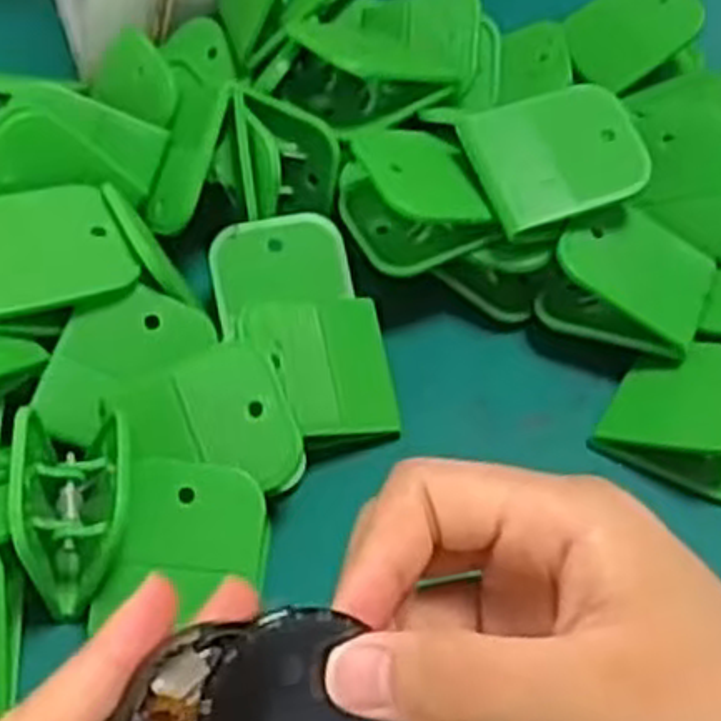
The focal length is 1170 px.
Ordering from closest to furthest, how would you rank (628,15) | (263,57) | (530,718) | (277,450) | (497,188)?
1. (530,718)
2. (277,450)
3. (497,188)
4. (263,57)
5. (628,15)

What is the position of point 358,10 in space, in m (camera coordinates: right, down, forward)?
(-0.001, -0.140, 0.476)

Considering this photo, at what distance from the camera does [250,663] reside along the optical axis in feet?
0.764

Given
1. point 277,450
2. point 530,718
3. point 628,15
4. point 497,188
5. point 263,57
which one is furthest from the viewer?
point 628,15

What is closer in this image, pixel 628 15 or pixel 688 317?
pixel 688 317

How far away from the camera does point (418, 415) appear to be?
0.402 m

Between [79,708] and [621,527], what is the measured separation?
0.117 m

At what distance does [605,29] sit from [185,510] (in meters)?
0.284

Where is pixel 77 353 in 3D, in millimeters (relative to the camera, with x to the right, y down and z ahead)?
(-89, -2, 370)

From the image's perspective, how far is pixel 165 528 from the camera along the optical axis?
1.134 feet

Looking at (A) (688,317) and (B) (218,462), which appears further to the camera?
(A) (688,317)

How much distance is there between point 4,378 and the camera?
0.357 meters

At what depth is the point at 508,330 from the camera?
417 mm

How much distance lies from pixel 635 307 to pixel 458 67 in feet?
0.382

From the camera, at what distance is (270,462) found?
35.0 cm

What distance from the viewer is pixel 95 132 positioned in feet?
1.391

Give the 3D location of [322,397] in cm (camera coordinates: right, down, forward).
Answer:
(-1.2, 1.2, 37.5)

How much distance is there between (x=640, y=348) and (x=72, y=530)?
19.3 centimetres

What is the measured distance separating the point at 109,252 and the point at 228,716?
18.7 centimetres

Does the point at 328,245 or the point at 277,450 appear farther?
the point at 328,245

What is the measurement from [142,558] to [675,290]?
19.8 cm

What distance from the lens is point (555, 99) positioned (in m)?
0.402

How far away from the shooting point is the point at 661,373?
0.389m
